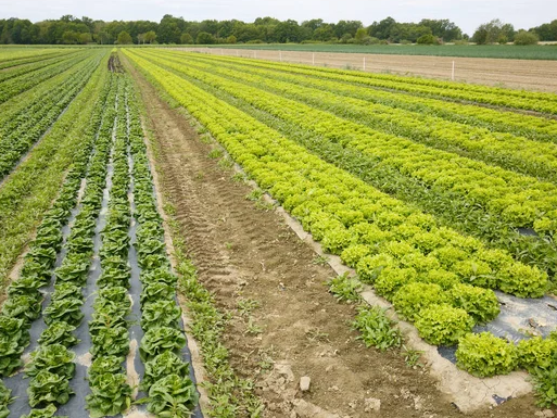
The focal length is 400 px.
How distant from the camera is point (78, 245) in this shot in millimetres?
9084

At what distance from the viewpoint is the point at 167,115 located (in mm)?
26307

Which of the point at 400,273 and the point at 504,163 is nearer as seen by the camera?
the point at 400,273

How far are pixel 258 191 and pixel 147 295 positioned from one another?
20.3 ft

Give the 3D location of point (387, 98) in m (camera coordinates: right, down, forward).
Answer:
(7.10, -7.25, 26.34)

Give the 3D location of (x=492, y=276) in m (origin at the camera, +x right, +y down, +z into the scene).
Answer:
(4.07, 1.28, 7.64)

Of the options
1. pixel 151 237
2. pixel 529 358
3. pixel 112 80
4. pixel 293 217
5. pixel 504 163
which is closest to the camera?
pixel 529 358

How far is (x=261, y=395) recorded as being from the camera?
597cm

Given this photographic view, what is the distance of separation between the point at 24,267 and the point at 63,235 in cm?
227

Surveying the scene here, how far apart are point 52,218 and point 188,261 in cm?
397

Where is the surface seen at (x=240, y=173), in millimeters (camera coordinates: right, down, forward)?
(-1410, -1331, 14972)

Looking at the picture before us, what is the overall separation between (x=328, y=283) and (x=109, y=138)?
15.1 m

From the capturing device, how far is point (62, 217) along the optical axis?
10773mm

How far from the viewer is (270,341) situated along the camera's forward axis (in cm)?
703

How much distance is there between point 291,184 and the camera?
12803 millimetres

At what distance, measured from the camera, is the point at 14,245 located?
31.2 feet

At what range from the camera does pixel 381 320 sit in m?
6.96

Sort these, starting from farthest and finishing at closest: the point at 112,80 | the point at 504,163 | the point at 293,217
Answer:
the point at 112,80 → the point at 504,163 → the point at 293,217

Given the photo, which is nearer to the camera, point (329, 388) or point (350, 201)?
point (329, 388)

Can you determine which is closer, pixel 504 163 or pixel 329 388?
pixel 329 388

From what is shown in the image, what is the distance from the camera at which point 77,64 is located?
68.5m

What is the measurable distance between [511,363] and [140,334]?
5.85 metres

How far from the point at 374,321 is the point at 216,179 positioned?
30.7 ft
